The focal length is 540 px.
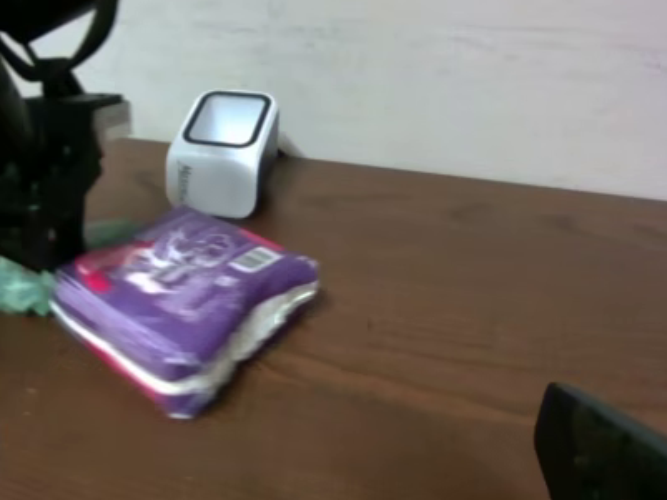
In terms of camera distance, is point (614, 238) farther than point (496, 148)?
No

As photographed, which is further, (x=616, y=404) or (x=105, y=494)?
(x=616, y=404)

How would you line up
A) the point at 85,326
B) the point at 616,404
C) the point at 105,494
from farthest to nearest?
1. the point at 616,404
2. the point at 85,326
3. the point at 105,494

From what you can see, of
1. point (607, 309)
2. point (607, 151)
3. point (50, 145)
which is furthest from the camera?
point (607, 151)

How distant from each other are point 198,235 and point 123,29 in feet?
1.21

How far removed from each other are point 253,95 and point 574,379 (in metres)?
0.36

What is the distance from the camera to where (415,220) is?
51.5 cm

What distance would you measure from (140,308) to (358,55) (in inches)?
14.87

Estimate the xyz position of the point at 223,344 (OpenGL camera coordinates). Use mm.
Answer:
(-60, -52, -291)

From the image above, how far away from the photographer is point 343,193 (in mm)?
555

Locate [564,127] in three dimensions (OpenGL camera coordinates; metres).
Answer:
(0.221, 0.120, -0.557)

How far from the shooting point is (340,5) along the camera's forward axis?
53.4 centimetres

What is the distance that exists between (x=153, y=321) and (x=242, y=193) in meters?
0.22

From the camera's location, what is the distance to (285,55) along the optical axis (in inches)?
22.37

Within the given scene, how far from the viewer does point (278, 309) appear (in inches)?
12.99

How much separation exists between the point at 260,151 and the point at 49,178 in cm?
22.3

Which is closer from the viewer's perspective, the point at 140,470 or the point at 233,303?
the point at 140,470

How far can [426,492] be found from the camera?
27.5 cm

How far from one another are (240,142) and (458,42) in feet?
0.76

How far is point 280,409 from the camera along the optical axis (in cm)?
31.0

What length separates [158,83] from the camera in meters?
0.61

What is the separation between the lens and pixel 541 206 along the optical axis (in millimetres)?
552

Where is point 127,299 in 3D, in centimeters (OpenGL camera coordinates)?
(-11.6, -2.8, -29.1)
